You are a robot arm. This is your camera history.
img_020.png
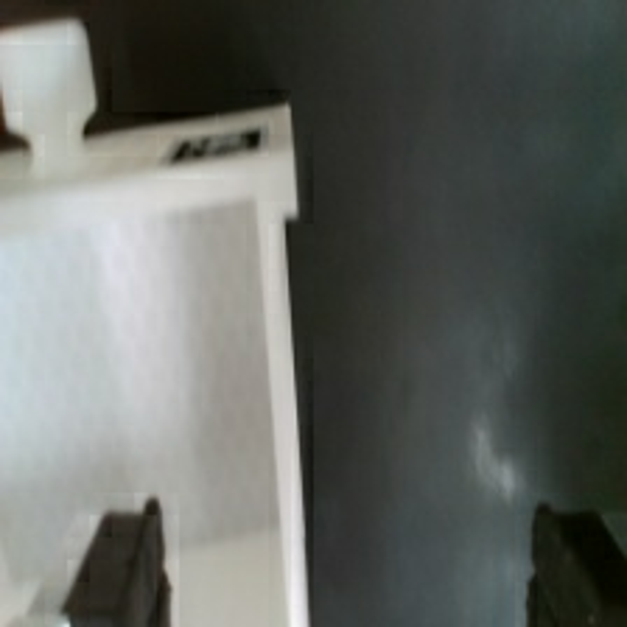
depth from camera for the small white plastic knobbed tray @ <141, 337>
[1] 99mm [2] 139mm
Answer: 2
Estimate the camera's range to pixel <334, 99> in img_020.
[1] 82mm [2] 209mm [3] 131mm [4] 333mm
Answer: 3
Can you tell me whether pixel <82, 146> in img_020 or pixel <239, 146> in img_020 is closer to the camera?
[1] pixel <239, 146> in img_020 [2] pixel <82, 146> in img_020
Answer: 1
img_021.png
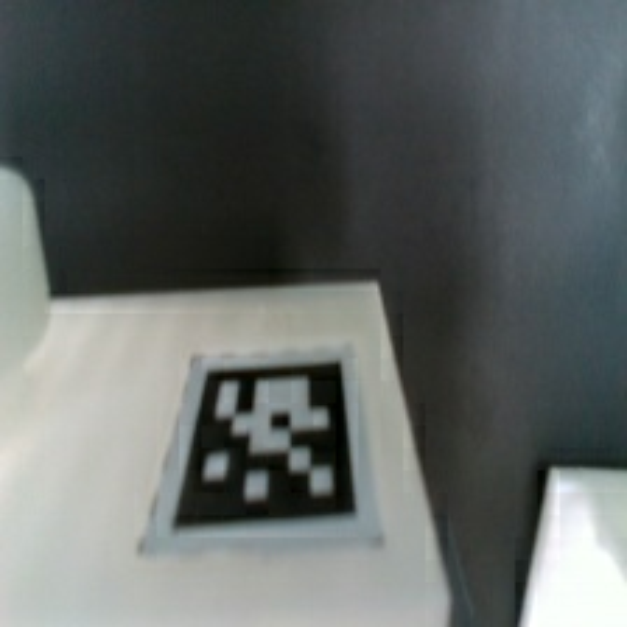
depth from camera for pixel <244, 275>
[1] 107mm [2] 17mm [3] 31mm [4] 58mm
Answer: 1
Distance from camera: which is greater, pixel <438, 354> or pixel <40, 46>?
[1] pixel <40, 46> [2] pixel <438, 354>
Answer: 2
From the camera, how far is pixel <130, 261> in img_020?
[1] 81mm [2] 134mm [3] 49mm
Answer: 2
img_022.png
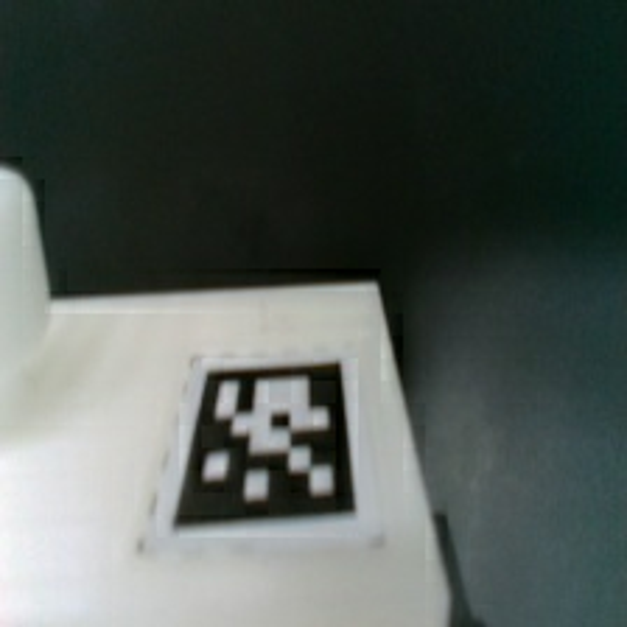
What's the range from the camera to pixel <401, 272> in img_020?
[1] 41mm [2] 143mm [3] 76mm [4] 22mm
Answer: 2
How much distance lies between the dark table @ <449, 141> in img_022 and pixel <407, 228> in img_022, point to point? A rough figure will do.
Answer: 12mm.
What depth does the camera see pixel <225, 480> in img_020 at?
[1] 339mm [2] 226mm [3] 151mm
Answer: 3
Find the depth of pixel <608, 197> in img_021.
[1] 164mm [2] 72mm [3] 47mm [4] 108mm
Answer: 4
